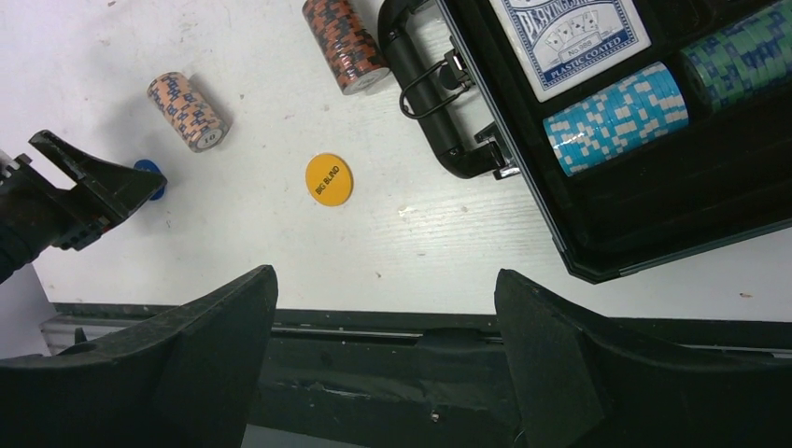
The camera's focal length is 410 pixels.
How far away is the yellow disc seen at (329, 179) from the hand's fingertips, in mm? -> 230mm.
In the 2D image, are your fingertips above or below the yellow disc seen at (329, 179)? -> Below.
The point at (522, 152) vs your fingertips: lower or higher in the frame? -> Higher.
